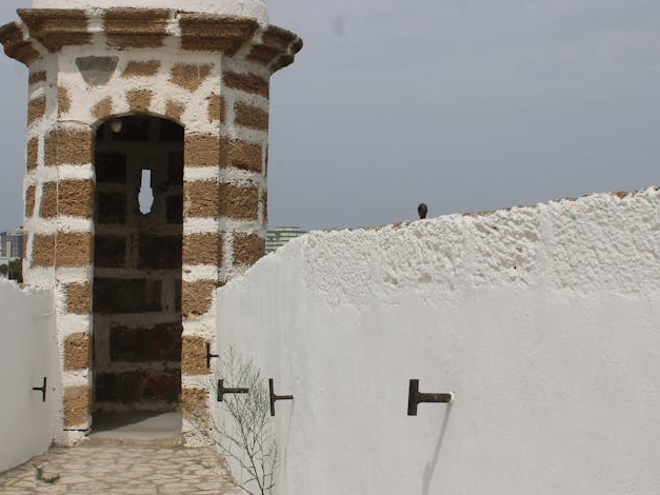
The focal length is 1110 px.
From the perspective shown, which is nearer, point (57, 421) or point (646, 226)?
point (646, 226)

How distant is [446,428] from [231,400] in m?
4.21

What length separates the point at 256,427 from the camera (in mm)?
6266

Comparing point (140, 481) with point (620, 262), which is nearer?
point (620, 262)

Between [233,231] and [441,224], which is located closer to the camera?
[441,224]

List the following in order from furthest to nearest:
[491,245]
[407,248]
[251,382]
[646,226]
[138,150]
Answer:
[138,150] → [251,382] → [407,248] → [491,245] → [646,226]

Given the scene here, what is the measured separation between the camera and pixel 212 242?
29.7ft

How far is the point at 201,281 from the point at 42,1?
2.79 meters

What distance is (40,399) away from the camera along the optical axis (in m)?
8.57

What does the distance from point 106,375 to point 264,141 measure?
2.78 metres

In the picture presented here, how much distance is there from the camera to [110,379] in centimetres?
1052

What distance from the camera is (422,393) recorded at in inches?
127

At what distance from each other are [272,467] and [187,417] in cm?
324

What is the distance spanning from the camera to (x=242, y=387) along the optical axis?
6930 millimetres

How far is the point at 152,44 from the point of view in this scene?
353 inches

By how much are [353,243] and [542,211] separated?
58.5 inches

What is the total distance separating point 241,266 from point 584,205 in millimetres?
6847

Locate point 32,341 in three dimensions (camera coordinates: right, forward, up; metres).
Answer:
(-2.25, 8.38, -0.71)

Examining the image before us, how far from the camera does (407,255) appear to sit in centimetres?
356

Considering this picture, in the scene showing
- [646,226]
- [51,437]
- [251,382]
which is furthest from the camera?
[51,437]

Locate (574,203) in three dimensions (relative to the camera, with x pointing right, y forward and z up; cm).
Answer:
(57, 259, 10)

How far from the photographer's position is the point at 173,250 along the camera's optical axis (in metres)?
10.8

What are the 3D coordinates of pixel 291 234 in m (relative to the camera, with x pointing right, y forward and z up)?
(-0.37, 10.58, 0.13)
